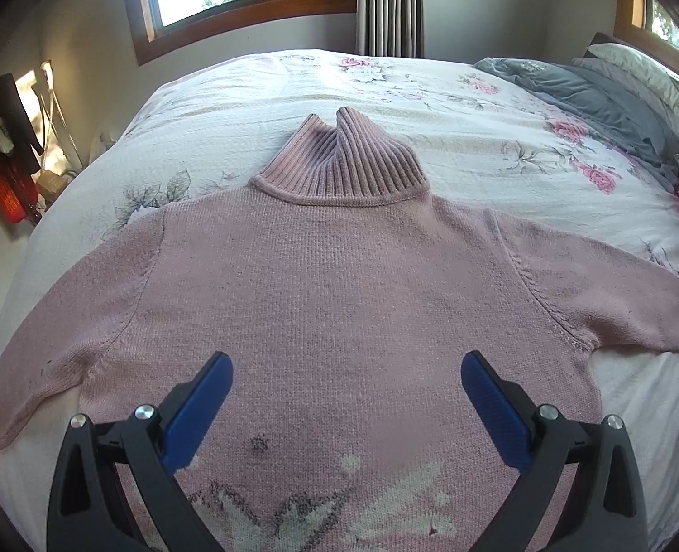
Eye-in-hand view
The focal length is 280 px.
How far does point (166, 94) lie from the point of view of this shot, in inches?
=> about 23.9 inches
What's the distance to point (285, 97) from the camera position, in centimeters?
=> about 44.3 centimeters
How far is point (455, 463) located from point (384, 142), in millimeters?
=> about 296 millimeters
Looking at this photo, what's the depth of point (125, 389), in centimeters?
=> about 14.7 centimeters
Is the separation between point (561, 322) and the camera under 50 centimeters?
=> yes
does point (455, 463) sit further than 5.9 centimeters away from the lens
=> yes
